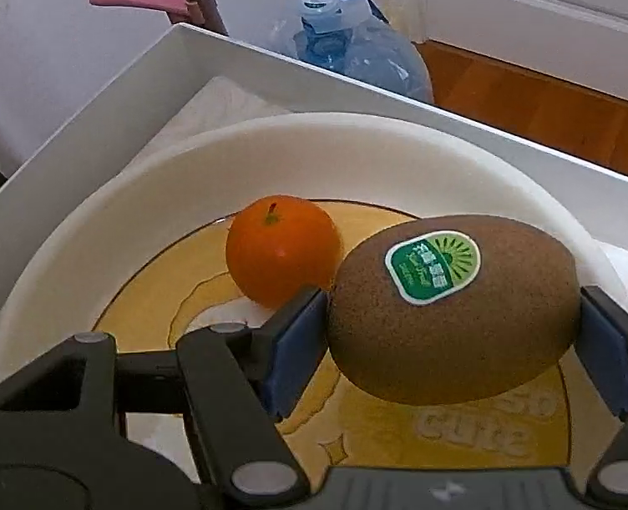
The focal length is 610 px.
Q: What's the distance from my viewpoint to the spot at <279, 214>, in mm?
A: Maybe 191 mm.
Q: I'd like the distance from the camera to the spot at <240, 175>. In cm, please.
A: It's 22.2 cm away.
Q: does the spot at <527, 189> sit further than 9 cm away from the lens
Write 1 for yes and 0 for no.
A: 1
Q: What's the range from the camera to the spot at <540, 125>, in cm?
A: The camera is 119.2 cm from the spot at <540, 125>.
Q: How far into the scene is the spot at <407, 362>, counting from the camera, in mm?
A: That's 120 mm.
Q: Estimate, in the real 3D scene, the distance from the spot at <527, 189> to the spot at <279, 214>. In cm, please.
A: Around 7.6 cm.
